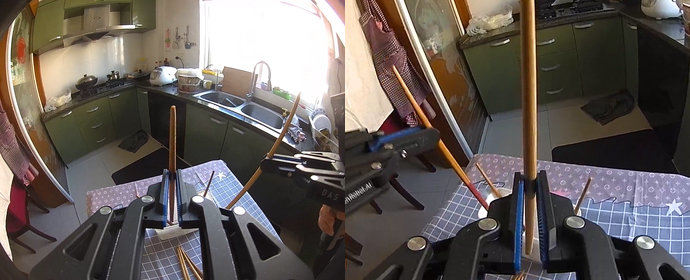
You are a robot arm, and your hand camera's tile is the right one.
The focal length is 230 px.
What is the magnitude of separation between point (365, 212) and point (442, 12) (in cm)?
181.1

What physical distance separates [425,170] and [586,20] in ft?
5.856

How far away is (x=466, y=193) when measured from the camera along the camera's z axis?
579 millimetres

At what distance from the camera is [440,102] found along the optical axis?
4.255ft

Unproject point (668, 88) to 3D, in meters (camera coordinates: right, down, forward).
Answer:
(0.826, -0.273, 1.011)

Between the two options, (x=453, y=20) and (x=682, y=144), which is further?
(x=453, y=20)

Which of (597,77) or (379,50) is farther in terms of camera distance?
(597,77)

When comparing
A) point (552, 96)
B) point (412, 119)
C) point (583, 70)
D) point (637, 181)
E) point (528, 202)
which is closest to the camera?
point (528, 202)

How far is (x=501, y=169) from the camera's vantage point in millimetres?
611

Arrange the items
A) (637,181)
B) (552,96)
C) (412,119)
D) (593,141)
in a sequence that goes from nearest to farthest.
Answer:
(637,181) < (412,119) < (593,141) < (552,96)

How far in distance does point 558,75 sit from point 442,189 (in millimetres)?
1278

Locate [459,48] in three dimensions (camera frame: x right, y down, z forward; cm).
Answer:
(-47.4, -74.1, 169.4)

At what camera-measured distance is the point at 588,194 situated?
0.475 m

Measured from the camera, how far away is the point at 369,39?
1.019m

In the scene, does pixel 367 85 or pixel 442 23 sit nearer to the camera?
pixel 367 85

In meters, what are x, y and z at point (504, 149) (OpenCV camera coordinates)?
(-0.100, 0.077, 1.789)

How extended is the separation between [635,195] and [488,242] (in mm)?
450

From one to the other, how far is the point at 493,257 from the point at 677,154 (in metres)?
1.360

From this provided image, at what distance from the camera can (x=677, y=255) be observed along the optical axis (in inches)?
11.82

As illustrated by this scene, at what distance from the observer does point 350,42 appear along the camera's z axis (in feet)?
2.954

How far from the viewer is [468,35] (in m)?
1.769

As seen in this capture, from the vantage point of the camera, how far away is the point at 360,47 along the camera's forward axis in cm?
98.3

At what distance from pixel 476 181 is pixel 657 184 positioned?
45.7 centimetres
